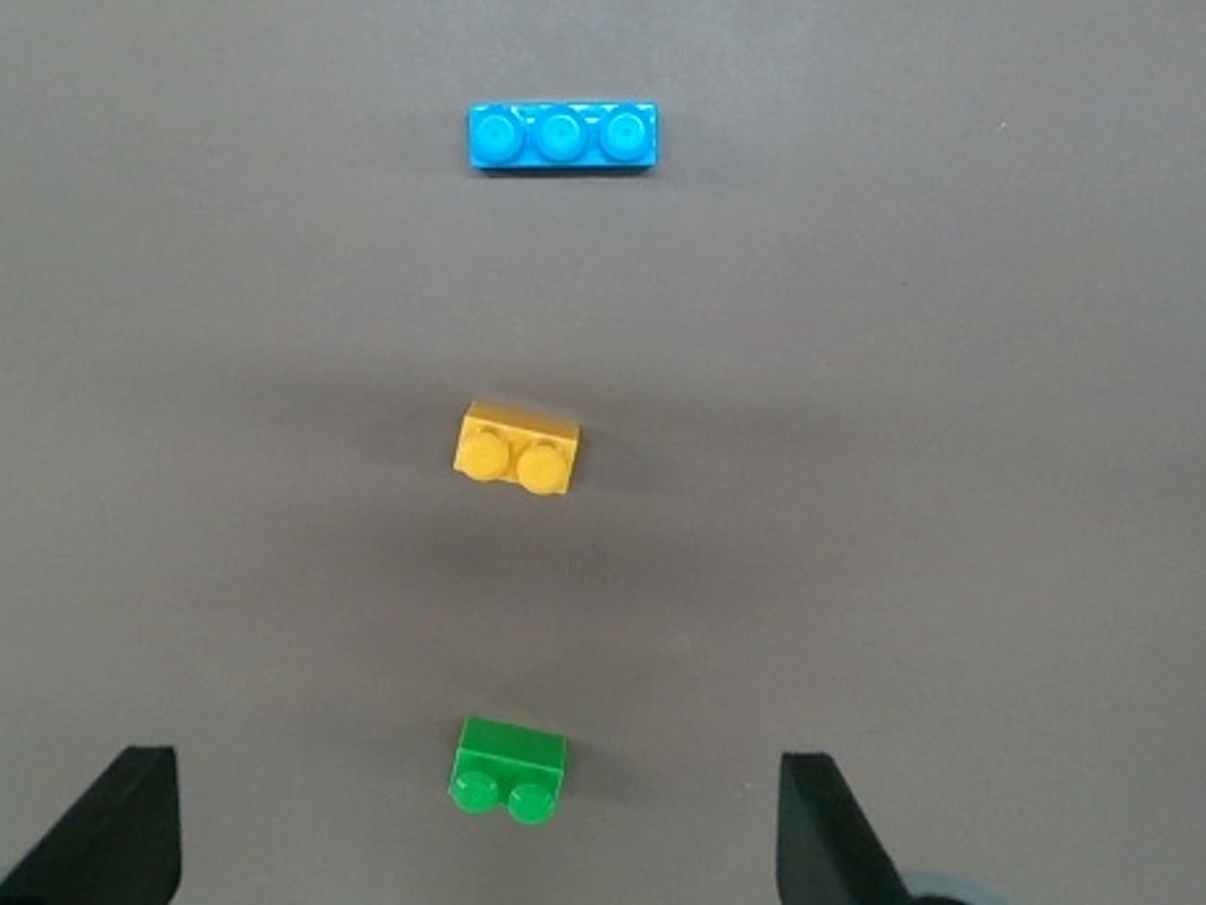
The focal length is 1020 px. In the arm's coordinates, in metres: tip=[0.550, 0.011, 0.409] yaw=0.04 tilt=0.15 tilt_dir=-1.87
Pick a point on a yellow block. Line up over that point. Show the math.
Yellow block: at (507, 444)
Spot straight below the gripper: (566, 332)
Error right in the image ≈ -0.031 m
Error up in the image ≈ -0.053 m
Image right, in the arm's axes = (cos(yaw), sin(yaw)) = (cos(0.04), sin(0.04)) = (0.999, 0.040)
Image up, in the arm's axes = (-sin(yaw), cos(yaw)) = (-0.040, 0.999)
Move = error right × image right + error up × image up = -0.031 × (0.999, 0.040) + (-0.053) × (-0.040, 0.999) = (-0.029, -0.054) m
Target = tip + move = (0.550, 0.011) + (-0.029, -0.054) = (0.521, -0.043) m
Length of the move = √((-0.029)² + (-0.054)²) = 0.061 m
Lined up to begin with (within 0.02 m)? 0.061 ≥ 0.02, so no
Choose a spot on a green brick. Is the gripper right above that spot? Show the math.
Green brick: at (507, 764)
Spot straight below the gripper: (566, 332)
Error right in the image ≈ -0.036 m
Error up in the image ≈ -0.242 m
Image right, in the arm's axes = (cos(yaw), sin(yaw)) = (cos(0.04), sin(0.04)) = (0.999, 0.040)
Image up, in the arm's axes = (-sin(yaw), cos(yaw)) = (-0.040, 0.999)
Move = error right × image right + error up × image up = -0.036 × (0.999, 0.040) + (-0.242) × (-0.040, 0.999) = (-0.026, -0.243) m
Target = tip + move = (0.550, 0.011) + (-0.026, -0.243) = (0.524, -0.232) m
Length of the move = √((-0.026)² + (-0.243)²) = 0.244 m
Lined up (within 0.02 m)? 0.244 ≥ 0.02, so no
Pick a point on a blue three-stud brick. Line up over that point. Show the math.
Blue three-stud brick: at (515, 135)
Spot straight below the gripper: (566, 332)
Error right in the image ≈ -0.022 m
Error up in the image ≈ 0.107 m
Image right, in the arm's axes = (cos(yaw), sin(yaw)) = (cos(0.04), sin(0.04)) = (0.999, 0.040)
Image up, in the arm's axes = (-sin(yaw), cos(yaw)) = (-0.040, 0.999)
Move = error right × image right + error up × image up = -0.022 × (0.999, 0.040) + 0.107 × (-0.040, 0.999) = (-0.026, 0.106) m
Target = tip + move = (0.550, 0.011) + (-0.026, 0.106) = (0.524, 0.117) m
Length of the move = √((-0.026)² + 0.106²) = 0.109 m
Lined up to begin with (within 0.02 m)? 0.109 ≥ 0.02, so no
